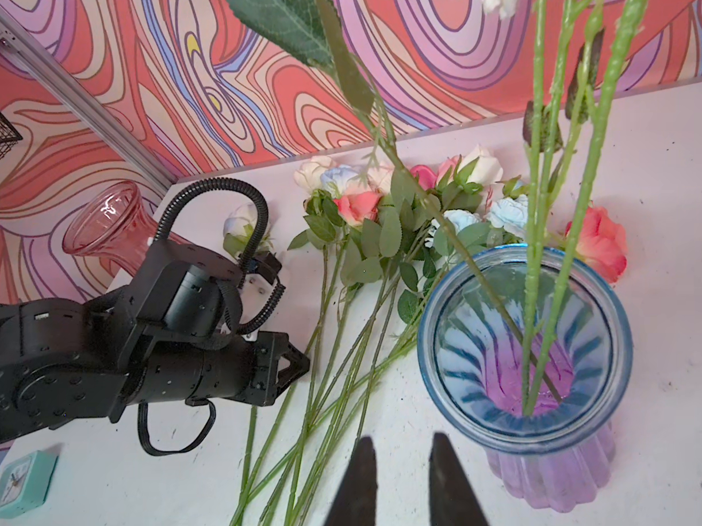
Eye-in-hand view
In camera coordinates, the spot at 303,96 has a depth of 69.4cm.
The spot at 119,298 appears at a camera distance of 32.0cm.
Checking the spot at 655,53 against the spot at 121,304, the one with less depth is the spot at 121,304.
